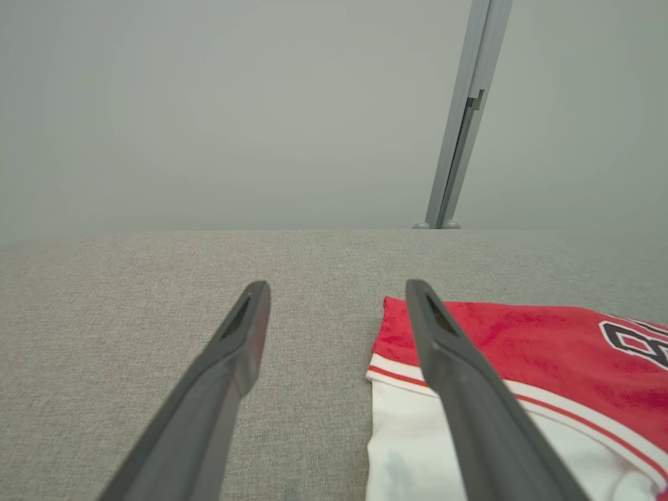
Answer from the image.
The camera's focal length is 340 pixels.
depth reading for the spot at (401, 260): 14 in.
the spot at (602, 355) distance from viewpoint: 7 in.
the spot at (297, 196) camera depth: 27 in.
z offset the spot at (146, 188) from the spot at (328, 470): 19 in.
